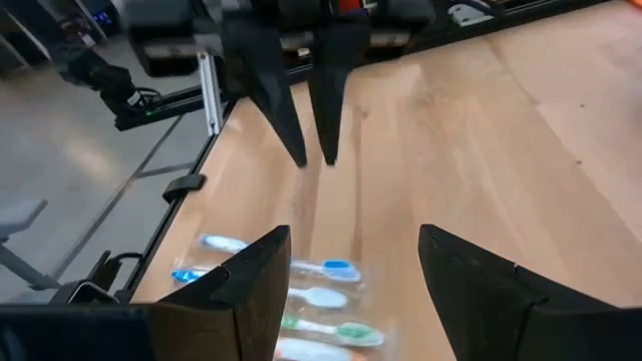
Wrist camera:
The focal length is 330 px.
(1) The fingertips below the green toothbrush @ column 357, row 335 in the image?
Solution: No
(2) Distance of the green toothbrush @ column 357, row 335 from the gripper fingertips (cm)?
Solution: Around 14.5 centimetres
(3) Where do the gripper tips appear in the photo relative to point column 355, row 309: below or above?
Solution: Above
